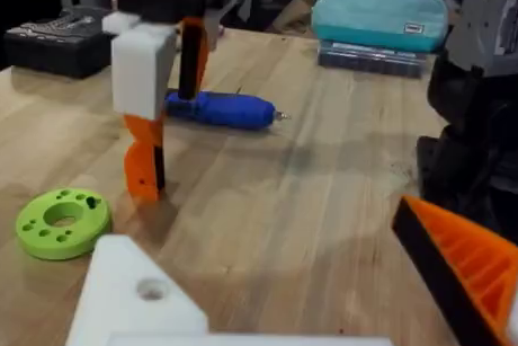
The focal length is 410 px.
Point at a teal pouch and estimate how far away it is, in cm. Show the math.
Pixel: (391, 17)
Endpoints: (314, 6), (448, 24)
Size in pixels = √((448 - 314)² + (24 - 6)²) = 135 px
Real size ≈ 23.4 cm
Depth = focal length × real size / size in pixels = 410 × 23.4 / 135 = 71.1 cm
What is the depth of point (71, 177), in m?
0.484
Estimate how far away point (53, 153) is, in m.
0.523
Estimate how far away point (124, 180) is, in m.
0.479
